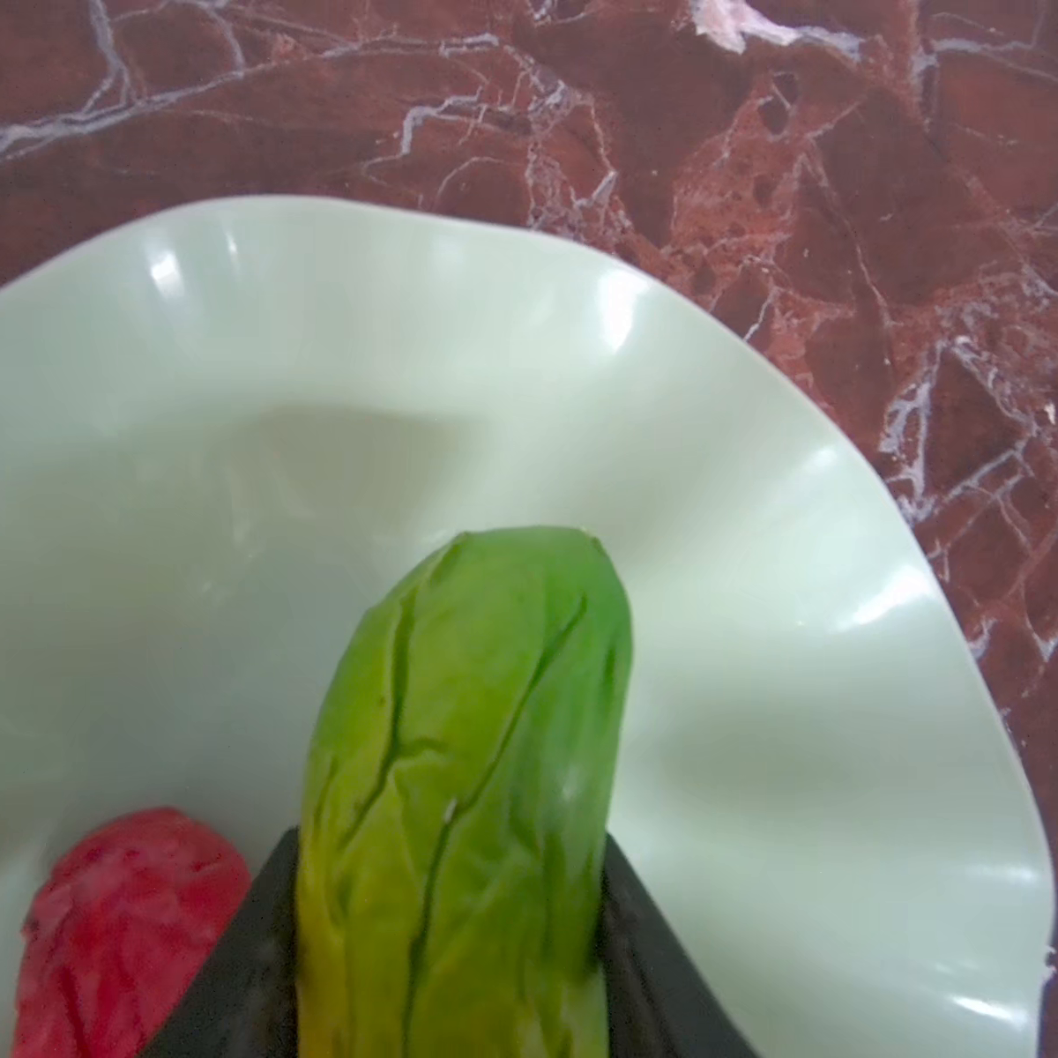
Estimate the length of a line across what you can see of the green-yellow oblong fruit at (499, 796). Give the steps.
Real span: about 3.8 cm
Edges: (306, 785), (609, 803)
Span in pixels = sqrt((609 - 306)^2 + (803 - 785)^2) = 304 px
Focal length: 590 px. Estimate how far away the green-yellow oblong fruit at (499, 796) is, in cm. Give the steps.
Distance = focal length * real span / span in pixels = 590 * 3.8 / 304 = 7.4 cm
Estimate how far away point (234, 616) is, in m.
0.131
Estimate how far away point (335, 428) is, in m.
0.113
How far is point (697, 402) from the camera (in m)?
0.108
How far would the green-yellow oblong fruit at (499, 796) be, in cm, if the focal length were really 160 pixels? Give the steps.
Distance = focal length * real span / span in pixels = 160 * 3.8 / 304 = 2.0 cm
